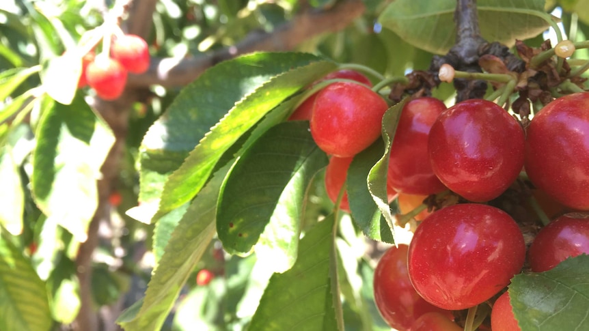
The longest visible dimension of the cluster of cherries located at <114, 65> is 3.8 cm.
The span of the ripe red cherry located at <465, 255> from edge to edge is 2.2 cm.
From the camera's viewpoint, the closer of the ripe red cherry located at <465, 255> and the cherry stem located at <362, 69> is the ripe red cherry.
